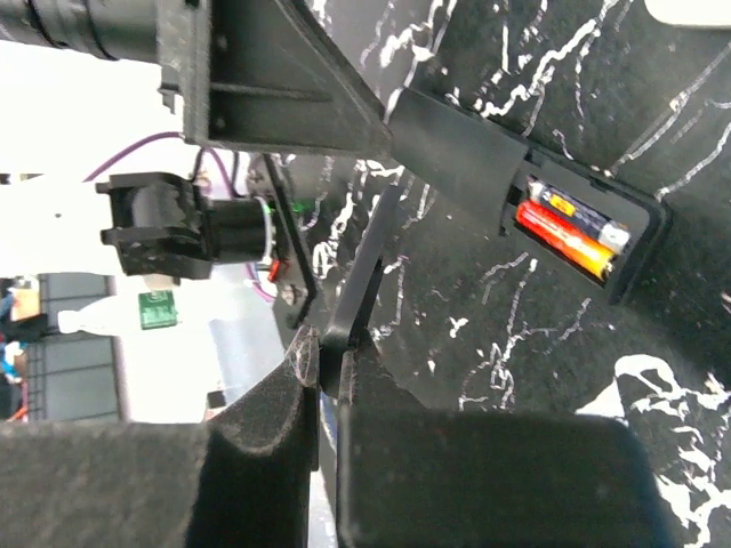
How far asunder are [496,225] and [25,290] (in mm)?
2519

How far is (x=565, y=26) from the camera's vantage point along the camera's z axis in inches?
6.99

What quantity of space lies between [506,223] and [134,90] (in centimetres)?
63.1

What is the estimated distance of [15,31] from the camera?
213mm

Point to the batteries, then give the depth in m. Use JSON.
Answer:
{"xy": [567, 228], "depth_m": 0.172}

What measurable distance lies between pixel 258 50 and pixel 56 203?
0.278 meters

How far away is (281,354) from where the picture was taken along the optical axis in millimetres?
516

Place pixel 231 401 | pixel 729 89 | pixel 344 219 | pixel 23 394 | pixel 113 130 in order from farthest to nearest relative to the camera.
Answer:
pixel 23 394
pixel 231 401
pixel 113 130
pixel 344 219
pixel 729 89

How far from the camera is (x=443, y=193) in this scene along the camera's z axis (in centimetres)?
23.5

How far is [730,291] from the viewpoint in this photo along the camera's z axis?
138mm

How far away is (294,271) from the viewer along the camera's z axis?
448 mm

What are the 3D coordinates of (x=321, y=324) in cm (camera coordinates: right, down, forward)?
(-3.7, 4.2, 41.3)

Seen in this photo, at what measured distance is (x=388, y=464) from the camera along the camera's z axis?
0.104 ft

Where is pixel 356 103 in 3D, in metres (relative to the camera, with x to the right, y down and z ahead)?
(-0.004, -0.072, 0.209)

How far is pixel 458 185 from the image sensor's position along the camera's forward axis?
0.220 m

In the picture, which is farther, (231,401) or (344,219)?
(231,401)

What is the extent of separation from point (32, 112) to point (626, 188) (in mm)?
720

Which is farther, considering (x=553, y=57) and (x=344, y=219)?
(x=344, y=219)
